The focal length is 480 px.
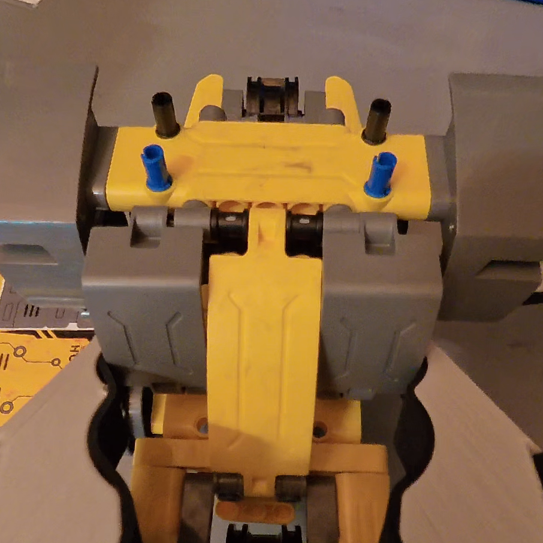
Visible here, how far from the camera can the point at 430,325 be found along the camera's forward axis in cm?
10.3

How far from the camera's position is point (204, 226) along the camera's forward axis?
10.9cm

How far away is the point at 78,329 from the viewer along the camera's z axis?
0.23 metres

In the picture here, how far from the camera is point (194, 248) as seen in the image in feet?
0.34
